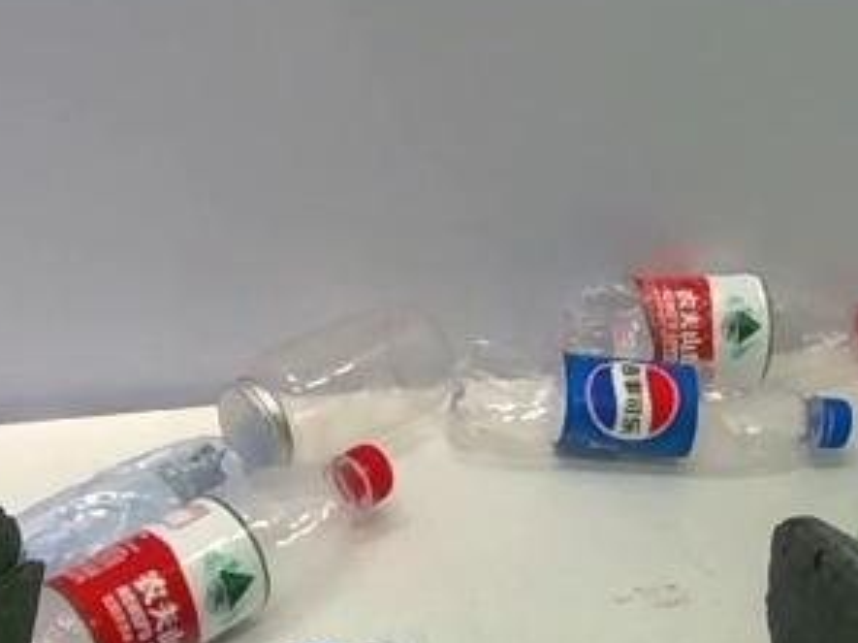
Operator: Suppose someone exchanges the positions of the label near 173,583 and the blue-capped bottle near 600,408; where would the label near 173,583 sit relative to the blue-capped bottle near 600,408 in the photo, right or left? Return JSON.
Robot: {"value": "right"}
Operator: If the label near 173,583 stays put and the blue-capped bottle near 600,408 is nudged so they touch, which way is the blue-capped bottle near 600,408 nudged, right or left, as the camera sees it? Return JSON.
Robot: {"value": "left"}
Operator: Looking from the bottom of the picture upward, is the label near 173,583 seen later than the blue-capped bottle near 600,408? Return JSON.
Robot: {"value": "no"}
